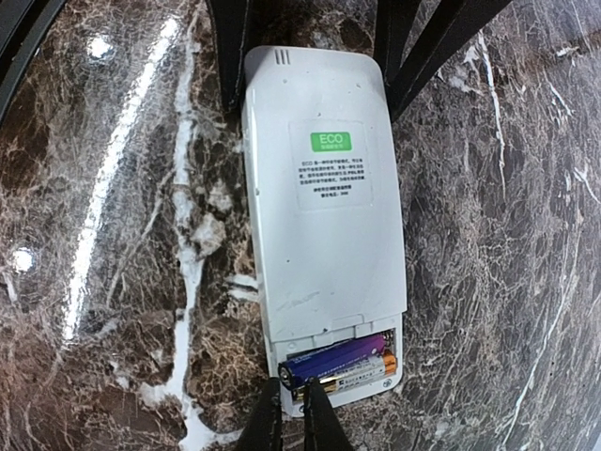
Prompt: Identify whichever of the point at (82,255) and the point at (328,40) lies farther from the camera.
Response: point at (328,40)

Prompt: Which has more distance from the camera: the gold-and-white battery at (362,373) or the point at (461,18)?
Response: gold-and-white battery at (362,373)

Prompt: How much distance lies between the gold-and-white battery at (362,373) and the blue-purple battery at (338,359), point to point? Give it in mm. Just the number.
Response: 14

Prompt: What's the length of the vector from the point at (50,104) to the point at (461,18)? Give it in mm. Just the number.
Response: 148

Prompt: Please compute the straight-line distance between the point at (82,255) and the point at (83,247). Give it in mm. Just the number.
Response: 3

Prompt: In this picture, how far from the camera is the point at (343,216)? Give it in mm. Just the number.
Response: 107

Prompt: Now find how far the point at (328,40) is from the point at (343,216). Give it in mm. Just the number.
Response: 81

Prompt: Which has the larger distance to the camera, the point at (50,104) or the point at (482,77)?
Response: point at (482,77)

